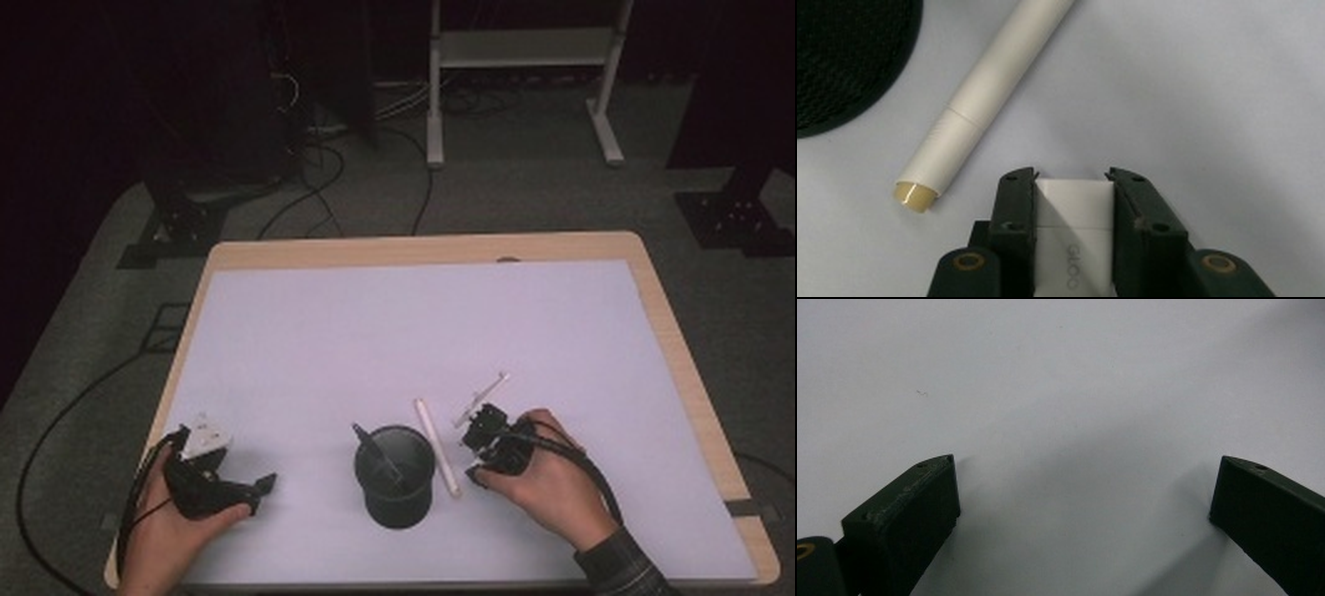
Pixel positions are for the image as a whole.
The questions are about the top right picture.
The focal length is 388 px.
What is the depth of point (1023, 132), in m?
0.113
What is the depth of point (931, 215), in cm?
11.2
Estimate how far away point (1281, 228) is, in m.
0.108
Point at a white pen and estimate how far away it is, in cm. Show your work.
Position in the image: (1000, 86)
Endpoints: (976, 62), (1015, 89)
Size in pixels = √((1015 − 976)² + (89 − 62)²) = 47 px
True size ≈ 1.2 cm
Distance from the camera = focal length × true size / size in pixels = 388 × 1.2 / 47 = 9.9 cm
